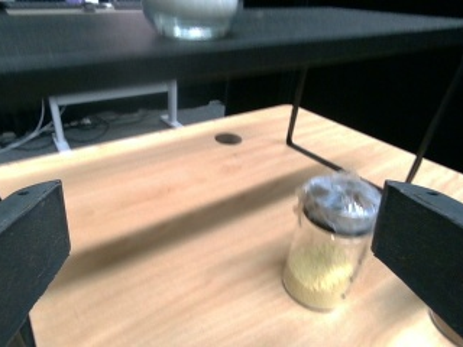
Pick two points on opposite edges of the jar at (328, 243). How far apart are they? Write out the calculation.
True size ~ 12.0 cm
Opposite edges: (316, 308), (343, 173)
Size in the image = sqrt((343 - 316)**2 + (308 - 173)**2) = 138 px
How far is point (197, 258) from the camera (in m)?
0.323
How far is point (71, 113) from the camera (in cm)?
210.4
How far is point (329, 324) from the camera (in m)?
0.265
